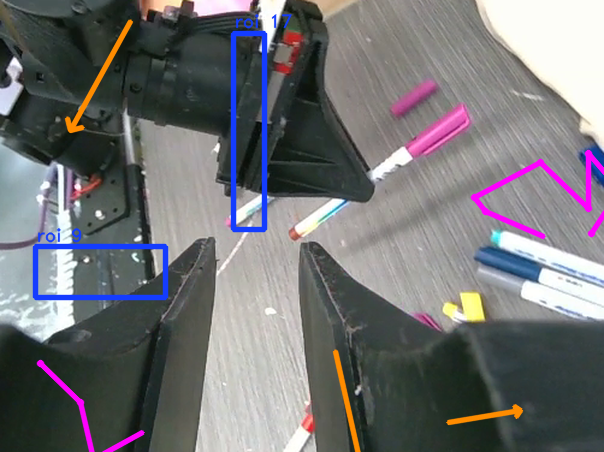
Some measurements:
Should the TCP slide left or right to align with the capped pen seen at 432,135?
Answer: That's right.
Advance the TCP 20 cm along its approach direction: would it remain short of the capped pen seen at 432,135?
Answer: No.
